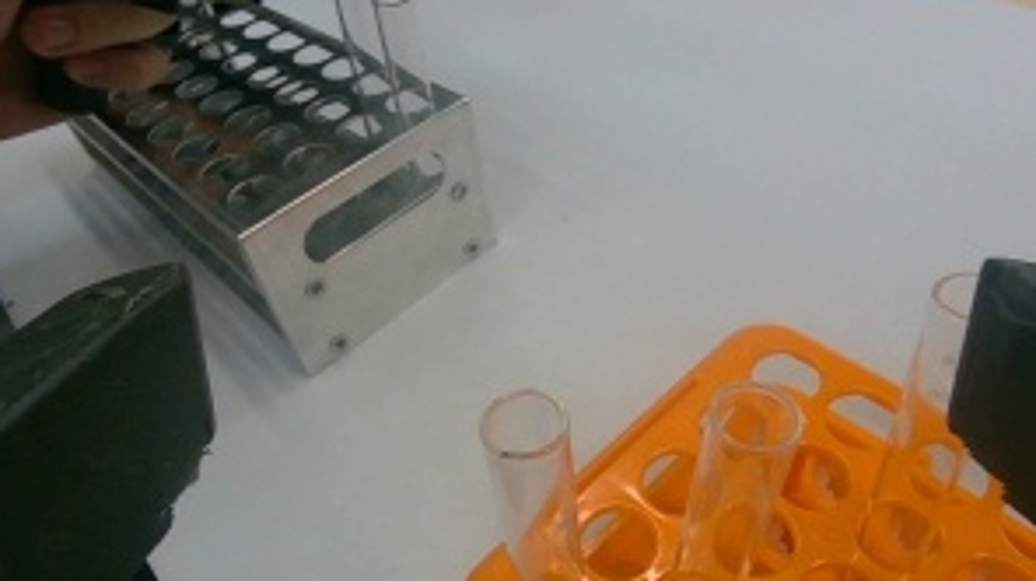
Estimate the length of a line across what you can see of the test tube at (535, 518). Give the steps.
Physical size ≈ 1.3 cm
Edge pixels: (503, 523), (576, 513)
Size in the image = √((576 - 503)² + (523 - 513)²) = 74 px
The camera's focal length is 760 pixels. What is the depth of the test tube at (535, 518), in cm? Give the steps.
Distance = focal length × physical size / size in the image = 760 × 1.3 / 74 = 13.4 cm
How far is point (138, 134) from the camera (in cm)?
30.6
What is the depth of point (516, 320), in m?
0.304
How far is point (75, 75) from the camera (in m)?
0.290
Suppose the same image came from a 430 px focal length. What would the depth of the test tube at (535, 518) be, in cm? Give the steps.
Distance = focal length × physical size / size in the image = 430 × 1.3 / 74 = 7.6 cm
